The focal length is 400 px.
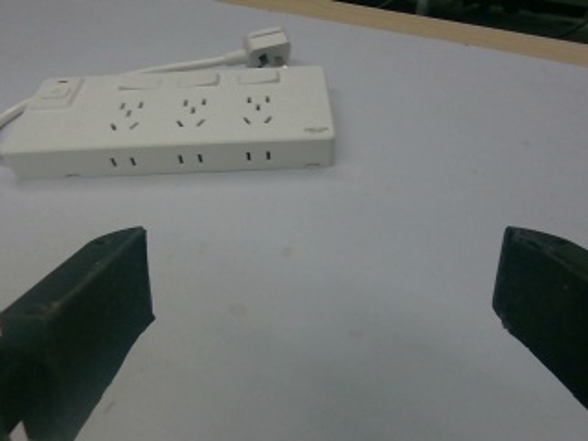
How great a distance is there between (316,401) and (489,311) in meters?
0.096

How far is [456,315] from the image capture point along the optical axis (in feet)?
0.644

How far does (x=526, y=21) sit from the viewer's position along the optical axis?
1693mm

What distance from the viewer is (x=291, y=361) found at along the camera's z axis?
0.182 m

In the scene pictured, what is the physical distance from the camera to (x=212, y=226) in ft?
0.766

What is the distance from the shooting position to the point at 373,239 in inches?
8.90

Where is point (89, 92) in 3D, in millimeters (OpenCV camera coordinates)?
(-148, -92, 283)

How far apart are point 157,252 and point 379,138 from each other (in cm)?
16.8

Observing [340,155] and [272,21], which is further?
[272,21]

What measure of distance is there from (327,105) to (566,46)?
25.9cm

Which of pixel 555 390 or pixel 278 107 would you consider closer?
pixel 555 390

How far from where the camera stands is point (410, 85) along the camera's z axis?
32.5cm

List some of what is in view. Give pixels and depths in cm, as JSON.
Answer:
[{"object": "plug", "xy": [265, 45], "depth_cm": 31.0}]

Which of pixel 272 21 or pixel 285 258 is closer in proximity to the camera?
pixel 285 258

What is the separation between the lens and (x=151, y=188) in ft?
0.837

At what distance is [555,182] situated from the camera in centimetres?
25.3

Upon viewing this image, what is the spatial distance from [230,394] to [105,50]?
13.68 inches

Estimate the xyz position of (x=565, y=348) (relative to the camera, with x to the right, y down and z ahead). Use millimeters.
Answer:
(50, 23, 74)
